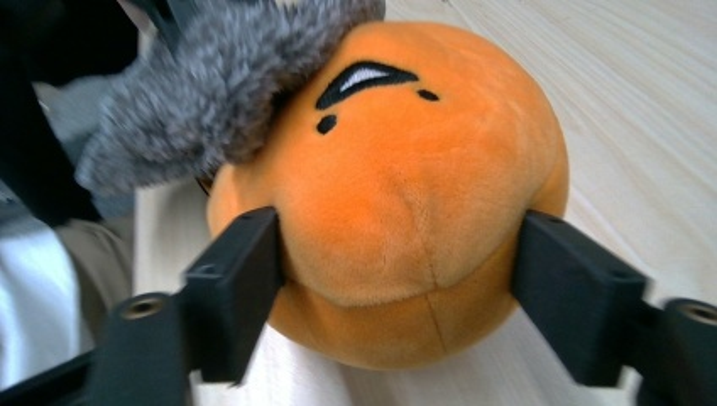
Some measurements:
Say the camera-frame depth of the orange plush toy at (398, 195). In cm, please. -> 8.0 cm
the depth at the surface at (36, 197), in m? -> 0.399 m
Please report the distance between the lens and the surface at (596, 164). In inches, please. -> 7.9 in
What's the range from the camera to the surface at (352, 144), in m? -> 0.090 m
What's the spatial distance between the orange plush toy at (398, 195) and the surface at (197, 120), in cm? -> 8.3 cm
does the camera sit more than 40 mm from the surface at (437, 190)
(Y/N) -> Y
